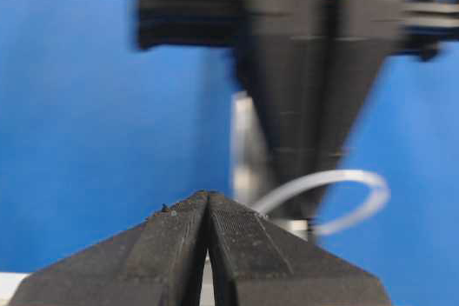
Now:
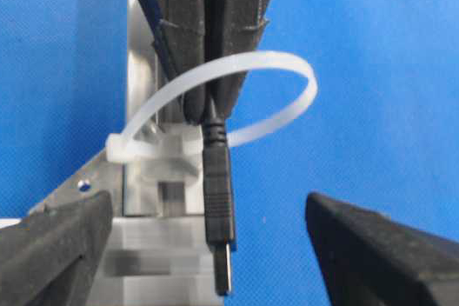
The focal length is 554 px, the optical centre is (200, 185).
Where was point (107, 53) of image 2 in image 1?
[215, 167]
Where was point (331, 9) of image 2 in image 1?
[386, 140]
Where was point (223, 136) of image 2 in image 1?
[314, 227]
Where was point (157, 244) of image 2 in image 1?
hidden
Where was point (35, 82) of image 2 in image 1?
[162, 185]
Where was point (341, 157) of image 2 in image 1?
[395, 254]
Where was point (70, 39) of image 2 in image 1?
[188, 156]
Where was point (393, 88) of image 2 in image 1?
[436, 202]
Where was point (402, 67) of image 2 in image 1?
[443, 187]
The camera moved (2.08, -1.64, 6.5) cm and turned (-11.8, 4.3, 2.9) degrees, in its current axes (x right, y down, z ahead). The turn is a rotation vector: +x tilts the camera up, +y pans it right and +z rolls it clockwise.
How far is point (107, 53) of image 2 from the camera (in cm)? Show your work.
Match in image 1: (215, 167)
Lens distortion: small
Without the rotation = (215, 167) rotated by (11.8, -4.3, -2.9) degrees = (169, 51)
Parallax in x = 169 − 107 = 62 px
Pixels from centre = 169 − 200 = -31 px
Depth = (focal length × move right − pixels from centre × move ahead) ÷ parallax = (554 × 2.08 − (-31) × 6.5) ÷ 62 = (1152.32 − (-201.5)) ÷ 62 = 1353.82 ÷ 62 = 21.8 cm
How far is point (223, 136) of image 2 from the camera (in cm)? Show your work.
Match in image 1: (314, 227)
Lens distortion: small
Without the rotation = (314, 227) rotated by (11.8, -4.3, -2.9) degrees = (271, 108)
Parallax in x = 271 − 223 = 48 px
Pixels from centre = 271 − 200 = 71 px
Depth = (focal length × move right − pixels from centre × move ahead) ÷ parallax = (554 × 2.08 − 71 × 6.5) ÷ 48 = (1152.32 − 461.5) ÷ 48 = 690.82 ÷ 48 = 14.4 cm
